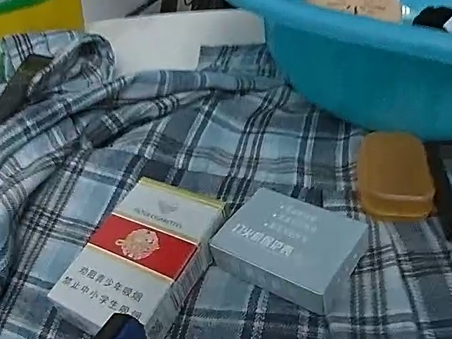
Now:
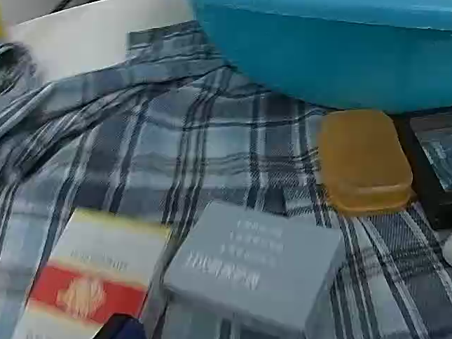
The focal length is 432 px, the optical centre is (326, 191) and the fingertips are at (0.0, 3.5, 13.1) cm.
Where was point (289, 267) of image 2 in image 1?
[318, 245]
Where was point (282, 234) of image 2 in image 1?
[316, 220]
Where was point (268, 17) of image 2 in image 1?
[326, 42]
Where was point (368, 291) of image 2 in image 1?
[383, 278]
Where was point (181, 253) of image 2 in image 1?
[229, 224]
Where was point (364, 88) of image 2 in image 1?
[402, 114]
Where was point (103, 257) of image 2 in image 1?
[161, 217]
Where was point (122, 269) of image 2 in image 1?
[177, 228]
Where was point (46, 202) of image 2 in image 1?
[115, 169]
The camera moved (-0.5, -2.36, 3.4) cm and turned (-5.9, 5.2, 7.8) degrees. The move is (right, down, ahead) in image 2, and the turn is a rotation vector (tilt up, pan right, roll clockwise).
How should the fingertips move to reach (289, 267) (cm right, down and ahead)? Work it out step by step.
Same point in image 1: (318, 245)
Lens distortion: small
With the camera's turn undone = (318, 245) rotated by (5.9, -5.2, -7.8) degrees = (283, 204)
Shift in y = 204 - 267 = -63 px
Pixels from centre = 204 - 191 = 13 px
Depth = (focal length * move down - pixels from centre * move ahead) / shift = (432 * (-2.36) - 13 * 3.4) / (-63) = (-1019.52 - 44.2) / (-63) = -1063.72 / (-63) = 16.9 cm
Right of the camera = (x - centre x) * depth / focal length = (289 - 326) * 16.9 / 432 = -1.4 cm
Down from the camera = (y - centre y) * depth / focal length = (267 - 191) * 16.9 / 432 = 3.0 cm
From the fingertips = (right, down, depth) - fingertips = (-1.4, 3.0, 16.9) - (0.0, 3.5, 13.1) = (-1.4, -0.5, 3.8) cm
Would closing now pinch that exact spot? no
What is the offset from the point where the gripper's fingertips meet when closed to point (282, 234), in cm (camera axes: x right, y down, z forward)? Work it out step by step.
Same point in image 1: (316, 220)
Lens distortion: small
With the camera's turn undone = (316, 220) rotated by (5.9, -5.2, -7.8) degrees = (278, 179)
Shift in y = 179 - 234 = -55 px
Pixels from centre = 179 - 191 = -12 px
Depth = (focal length * move down - pixels from centre * move ahead) / shift = (432 * (-2.36) - (-12) * 3.4) / (-55) = (-1019.52 - (-40.8)) / (-55) = -978.72 / (-55) = 17.8 cm
Right of the camera = (x - centre x) * depth / focal length = (282 - 326) * 17.8 / 432 = -1.8 cm
Down from the camera = (y - centre y) * depth / focal length = (234 - 191) * 17.8 / 432 = 1.8 cm
From the fingertips = (right, down, depth) - fingertips = (-1.8, 1.8, 17.8) - (0.0, 3.5, 13.1) = (-1.8, -1.7, 4.7) cm
Would closing now pinch that exact spot? no
